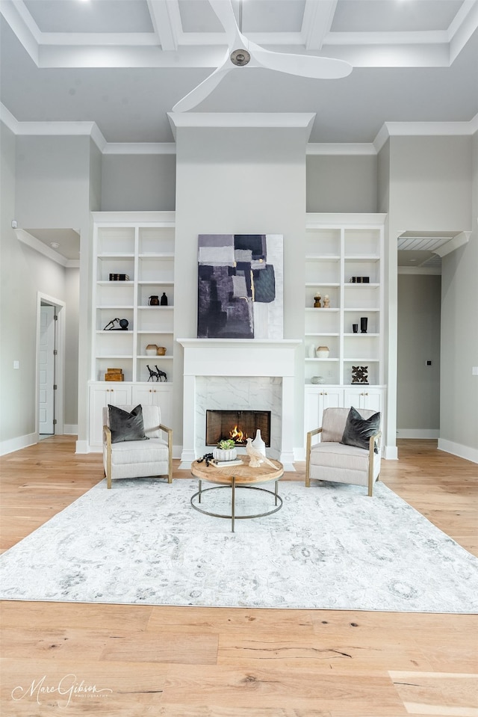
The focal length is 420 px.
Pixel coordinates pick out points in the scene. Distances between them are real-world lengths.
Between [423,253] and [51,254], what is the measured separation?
610 centimetres

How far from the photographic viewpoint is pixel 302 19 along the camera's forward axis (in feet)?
14.0

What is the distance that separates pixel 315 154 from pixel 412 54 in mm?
1837

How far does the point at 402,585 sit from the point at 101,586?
170 centimetres

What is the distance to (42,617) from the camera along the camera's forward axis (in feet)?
6.77

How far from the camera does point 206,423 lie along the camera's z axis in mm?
5461

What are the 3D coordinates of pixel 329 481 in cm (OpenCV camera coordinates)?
(96, 130, 441)

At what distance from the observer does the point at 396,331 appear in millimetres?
5715

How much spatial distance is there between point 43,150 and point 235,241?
9.92ft

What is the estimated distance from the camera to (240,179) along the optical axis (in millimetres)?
5523

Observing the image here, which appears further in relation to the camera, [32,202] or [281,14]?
[32,202]

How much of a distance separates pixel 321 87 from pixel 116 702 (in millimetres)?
5766

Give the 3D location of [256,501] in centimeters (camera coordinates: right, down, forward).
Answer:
(16, 129, 375)

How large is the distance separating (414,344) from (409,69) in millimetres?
4413

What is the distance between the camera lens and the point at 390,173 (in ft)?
18.6

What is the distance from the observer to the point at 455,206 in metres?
5.66

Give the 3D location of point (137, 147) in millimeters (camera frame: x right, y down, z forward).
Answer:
(-1512, -3147, 6223)

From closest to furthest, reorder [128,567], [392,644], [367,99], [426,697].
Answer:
[426,697]
[392,644]
[128,567]
[367,99]

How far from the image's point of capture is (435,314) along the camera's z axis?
7633 millimetres

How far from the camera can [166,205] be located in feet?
20.5

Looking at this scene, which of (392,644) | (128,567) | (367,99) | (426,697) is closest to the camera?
(426,697)

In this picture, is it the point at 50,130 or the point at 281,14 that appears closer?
the point at 281,14

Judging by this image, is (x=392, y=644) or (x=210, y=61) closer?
(x=392, y=644)
